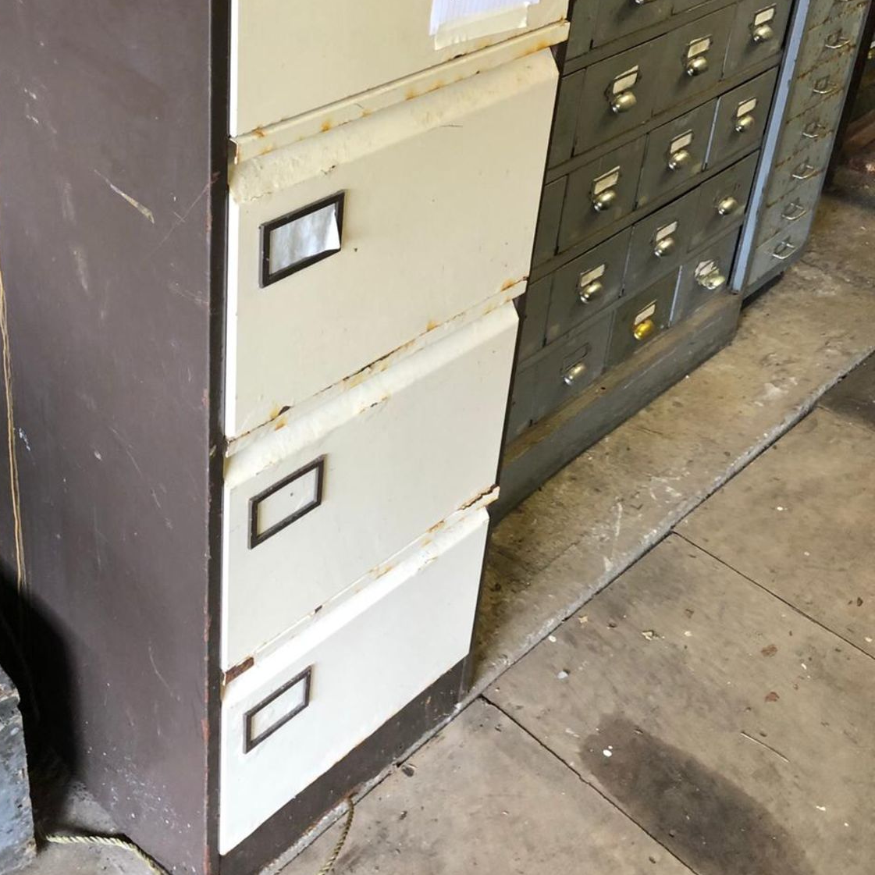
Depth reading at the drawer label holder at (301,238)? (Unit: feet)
5

